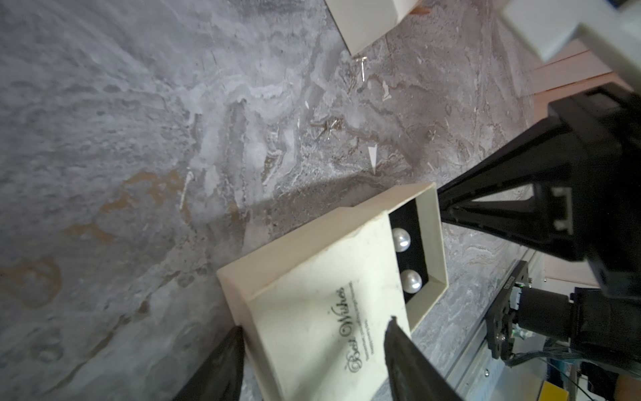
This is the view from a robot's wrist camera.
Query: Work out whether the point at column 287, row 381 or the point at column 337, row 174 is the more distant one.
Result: The point at column 337, row 174 is the more distant one.
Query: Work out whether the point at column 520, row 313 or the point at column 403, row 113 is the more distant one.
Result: The point at column 520, row 313 is the more distant one.
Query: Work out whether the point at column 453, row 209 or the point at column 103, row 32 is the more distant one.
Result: The point at column 453, row 209 is the more distant one.
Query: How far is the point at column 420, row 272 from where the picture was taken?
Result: It's about 16.5 cm away.
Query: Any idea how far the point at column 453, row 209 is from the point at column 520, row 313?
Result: Somewhere around 31.9 cm.
